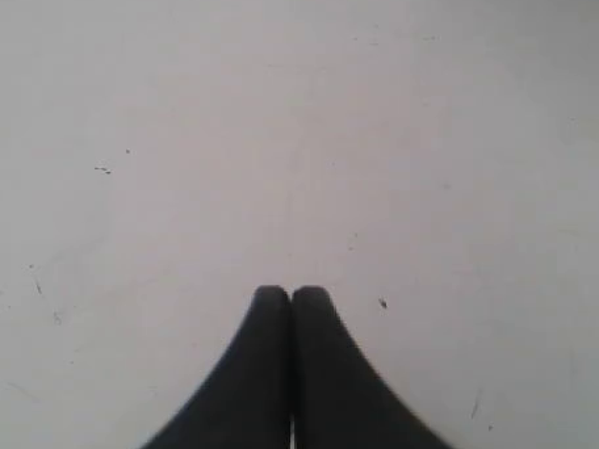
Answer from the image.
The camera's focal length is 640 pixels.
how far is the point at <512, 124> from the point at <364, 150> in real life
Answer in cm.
About 8.9cm.

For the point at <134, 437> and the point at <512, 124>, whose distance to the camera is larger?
The point at <512, 124>.

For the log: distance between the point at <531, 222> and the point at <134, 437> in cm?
About 20.5cm.

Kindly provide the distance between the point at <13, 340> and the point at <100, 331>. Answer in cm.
About 3.3cm.

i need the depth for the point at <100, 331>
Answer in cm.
About 26.9cm.

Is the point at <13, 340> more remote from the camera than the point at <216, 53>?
No.

